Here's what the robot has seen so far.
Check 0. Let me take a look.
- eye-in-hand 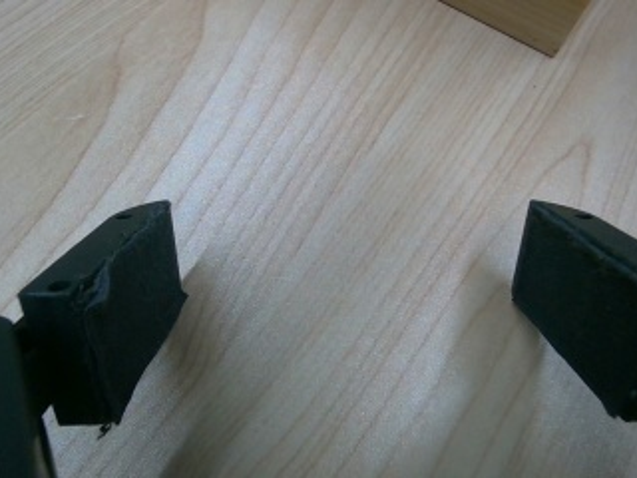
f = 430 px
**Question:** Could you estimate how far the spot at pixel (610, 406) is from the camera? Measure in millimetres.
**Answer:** 65 mm

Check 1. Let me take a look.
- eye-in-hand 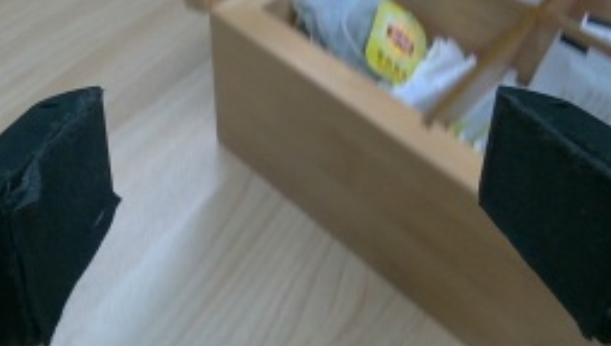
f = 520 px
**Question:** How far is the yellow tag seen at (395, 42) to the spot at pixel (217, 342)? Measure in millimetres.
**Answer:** 127 mm

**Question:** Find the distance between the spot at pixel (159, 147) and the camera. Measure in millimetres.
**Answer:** 226 mm

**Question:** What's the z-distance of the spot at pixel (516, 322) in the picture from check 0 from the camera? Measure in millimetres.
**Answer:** 99 mm

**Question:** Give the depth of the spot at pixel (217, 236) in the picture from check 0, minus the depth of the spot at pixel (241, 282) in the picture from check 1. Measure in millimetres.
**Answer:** -89 mm

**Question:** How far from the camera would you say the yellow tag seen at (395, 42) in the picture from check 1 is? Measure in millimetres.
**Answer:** 198 mm

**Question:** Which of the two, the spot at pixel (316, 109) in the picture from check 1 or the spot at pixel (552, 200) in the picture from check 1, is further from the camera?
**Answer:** the spot at pixel (316, 109) in the picture from check 1

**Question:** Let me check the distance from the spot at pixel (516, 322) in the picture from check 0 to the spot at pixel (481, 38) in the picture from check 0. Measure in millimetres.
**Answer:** 90 mm

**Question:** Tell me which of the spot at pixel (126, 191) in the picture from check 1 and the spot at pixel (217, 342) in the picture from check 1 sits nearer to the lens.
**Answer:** the spot at pixel (217, 342) in the picture from check 1

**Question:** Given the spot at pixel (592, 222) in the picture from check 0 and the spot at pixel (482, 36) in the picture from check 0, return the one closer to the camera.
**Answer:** the spot at pixel (592, 222) in the picture from check 0

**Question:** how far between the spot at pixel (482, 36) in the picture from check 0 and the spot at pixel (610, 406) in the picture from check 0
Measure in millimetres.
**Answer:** 115 mm

